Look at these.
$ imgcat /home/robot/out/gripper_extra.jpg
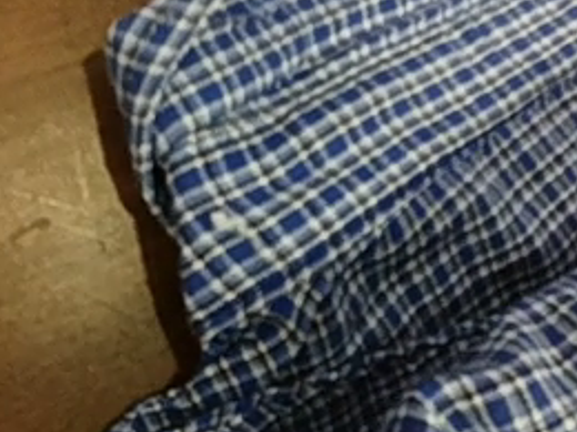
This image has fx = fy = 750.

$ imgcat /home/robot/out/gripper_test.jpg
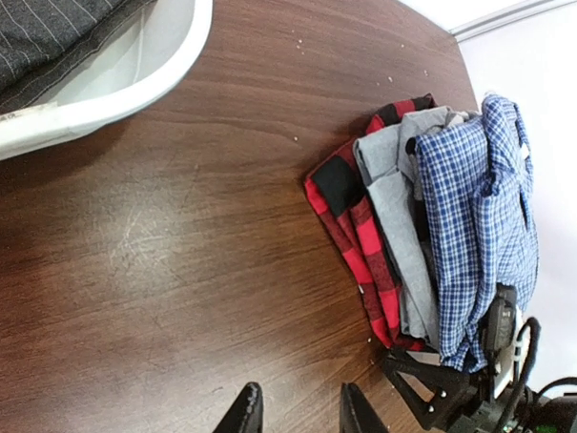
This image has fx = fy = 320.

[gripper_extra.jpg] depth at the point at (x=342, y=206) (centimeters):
14.3
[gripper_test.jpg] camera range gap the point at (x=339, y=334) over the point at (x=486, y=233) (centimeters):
7.7
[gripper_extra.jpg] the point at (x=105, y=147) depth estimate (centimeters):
14.1
